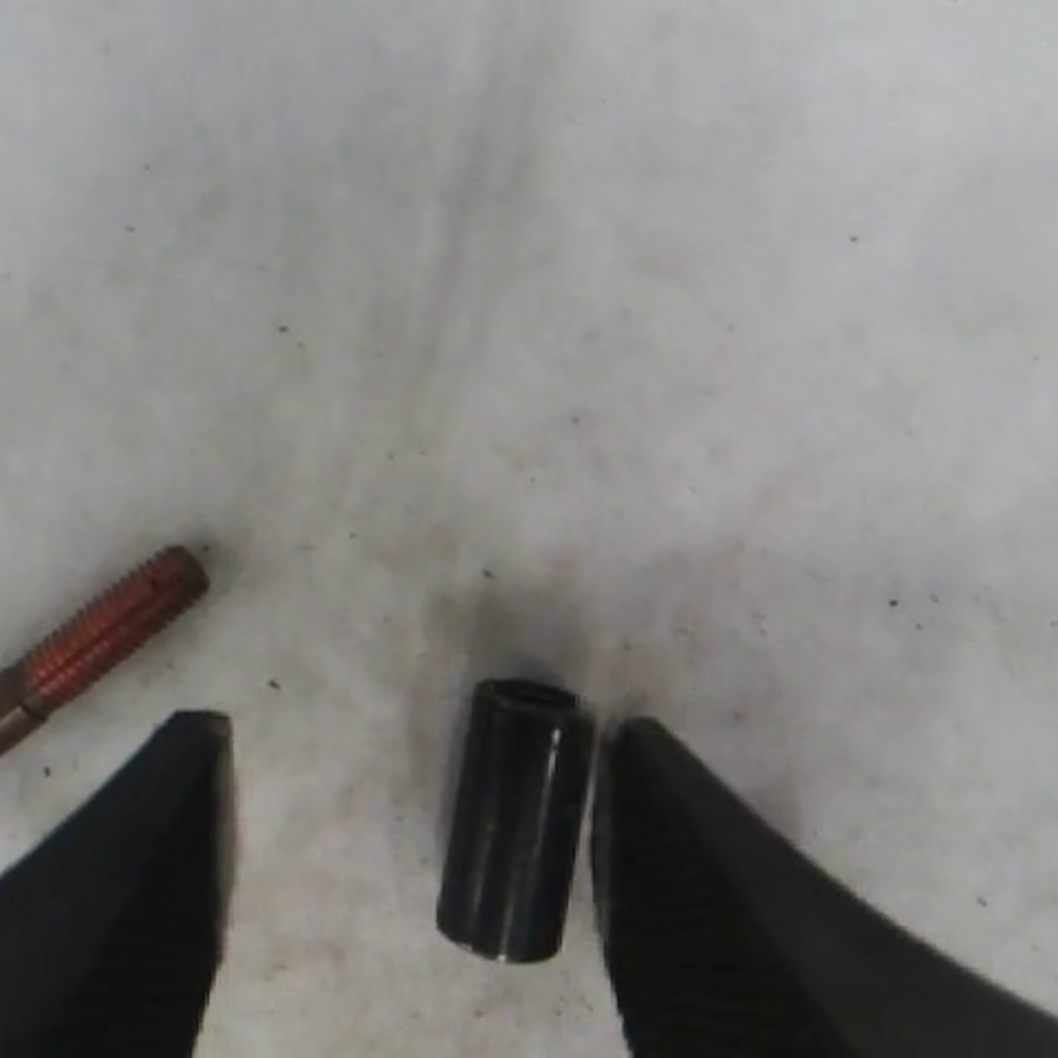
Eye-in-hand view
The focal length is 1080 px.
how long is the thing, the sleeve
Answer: That's around 37 mm.
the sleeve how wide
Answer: 18 mm wide.
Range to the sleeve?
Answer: Roughly 150 mm from the viewpoint.
